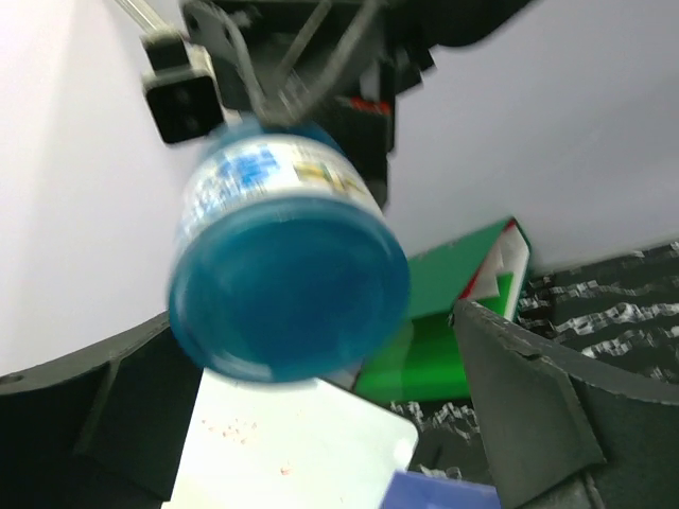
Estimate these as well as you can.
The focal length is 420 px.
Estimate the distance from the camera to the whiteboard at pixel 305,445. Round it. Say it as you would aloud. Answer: Fifty-seven centimetres.
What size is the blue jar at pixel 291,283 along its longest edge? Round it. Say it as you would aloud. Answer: Eight centimetres.
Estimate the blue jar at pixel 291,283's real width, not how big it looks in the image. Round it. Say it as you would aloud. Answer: Six centimetres.
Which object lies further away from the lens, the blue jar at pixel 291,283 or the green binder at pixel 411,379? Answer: The green binder.
